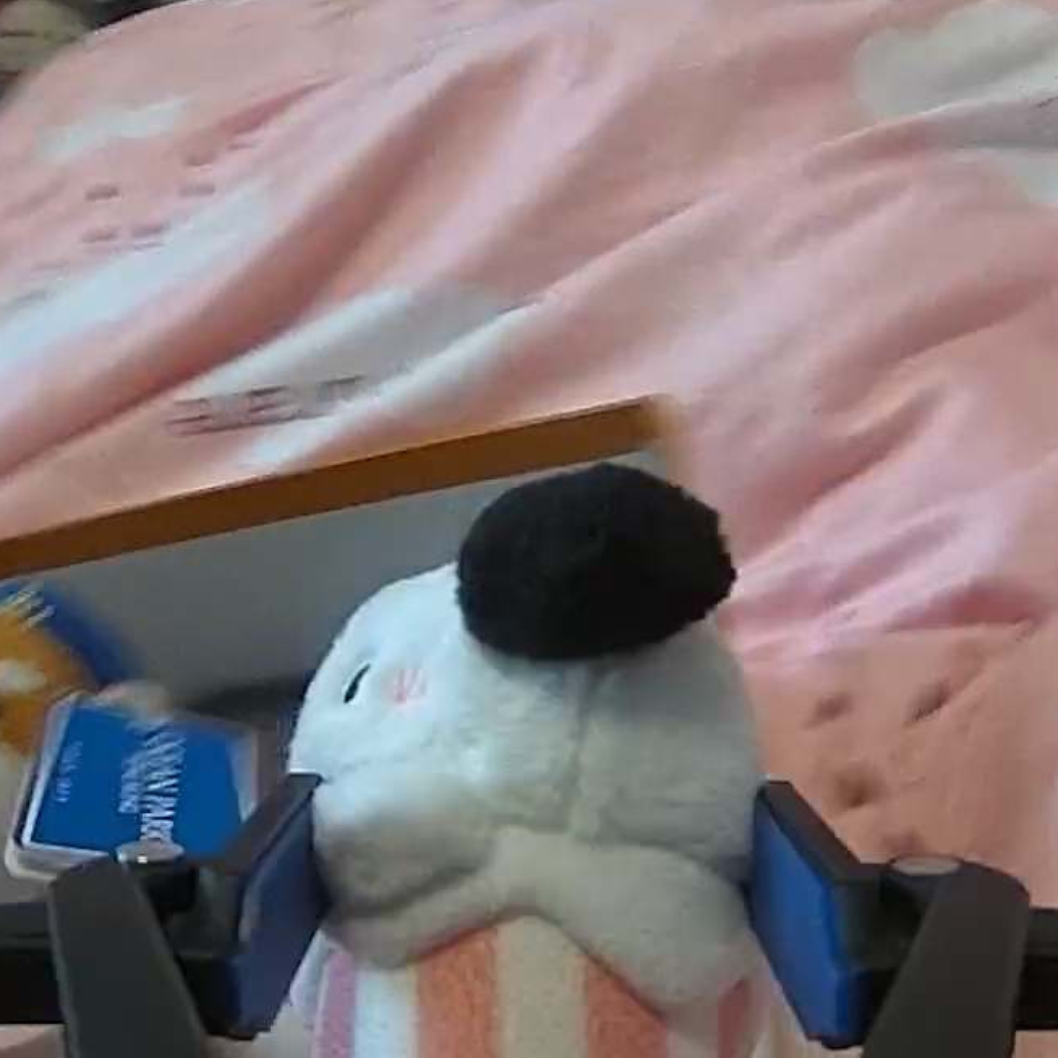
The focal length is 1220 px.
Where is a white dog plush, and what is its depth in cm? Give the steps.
Pixel: (530, 744)
Endpoints: (316, 798), (756, 784)
Span in pixels = √((756 - 316)² + (798 - 784)²) = 440 px
True span ≈ 4.8 cm
Depth = focal length · true span / span in pixels = 1220 · 4.8 / 440 = 13.3 cm
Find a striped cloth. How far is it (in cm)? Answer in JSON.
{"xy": [477, 994], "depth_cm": 12.1}
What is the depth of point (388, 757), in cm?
13.4
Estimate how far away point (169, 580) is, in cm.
36.0
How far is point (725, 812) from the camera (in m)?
0.127
